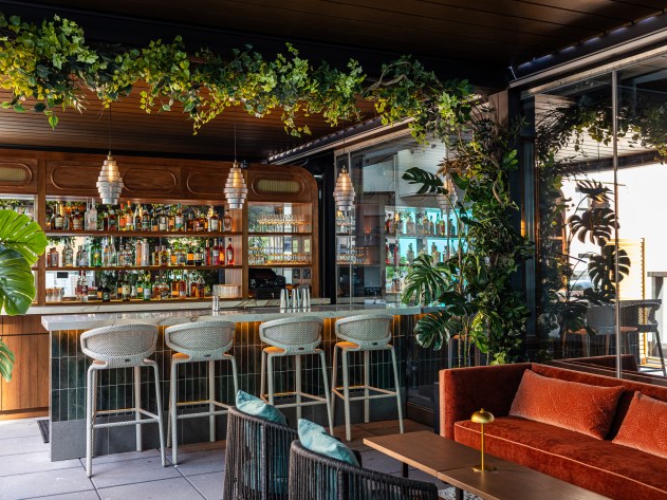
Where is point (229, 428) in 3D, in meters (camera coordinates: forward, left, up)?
(3.30, 0.50, -0.86)

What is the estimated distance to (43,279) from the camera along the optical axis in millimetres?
7827

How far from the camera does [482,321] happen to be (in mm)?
5597

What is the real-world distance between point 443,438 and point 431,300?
2.60 meters

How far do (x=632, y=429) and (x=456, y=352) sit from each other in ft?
8.33

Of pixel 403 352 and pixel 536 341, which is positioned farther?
pixel 403 352

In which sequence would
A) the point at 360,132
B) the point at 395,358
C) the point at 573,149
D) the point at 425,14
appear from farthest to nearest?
the point at 360,132 → the point at 395,358 → the point at 573,149 → the point at 425,14

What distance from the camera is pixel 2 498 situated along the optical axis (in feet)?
14.8

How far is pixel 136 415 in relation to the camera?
5573 millimetres

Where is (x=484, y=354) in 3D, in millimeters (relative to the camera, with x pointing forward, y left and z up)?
(5903, -1293, -896)

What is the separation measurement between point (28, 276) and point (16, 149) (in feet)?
17.2

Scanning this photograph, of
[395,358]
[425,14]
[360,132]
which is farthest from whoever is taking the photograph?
[360,132]

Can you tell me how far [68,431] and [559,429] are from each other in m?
3.76

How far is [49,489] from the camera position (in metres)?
4.70

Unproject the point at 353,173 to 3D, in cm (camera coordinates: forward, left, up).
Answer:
(875, -25, 97)

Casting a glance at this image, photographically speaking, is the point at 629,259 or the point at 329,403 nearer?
the point at 629,259

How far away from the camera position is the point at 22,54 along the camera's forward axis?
3.96m

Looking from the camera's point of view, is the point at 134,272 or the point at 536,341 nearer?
the point at 536,341

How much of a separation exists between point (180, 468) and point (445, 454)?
93.2 inches

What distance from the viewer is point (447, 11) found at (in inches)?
176

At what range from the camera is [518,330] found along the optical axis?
5.52 meters

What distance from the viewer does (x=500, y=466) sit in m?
3.53

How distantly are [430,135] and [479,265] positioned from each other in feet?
6.34
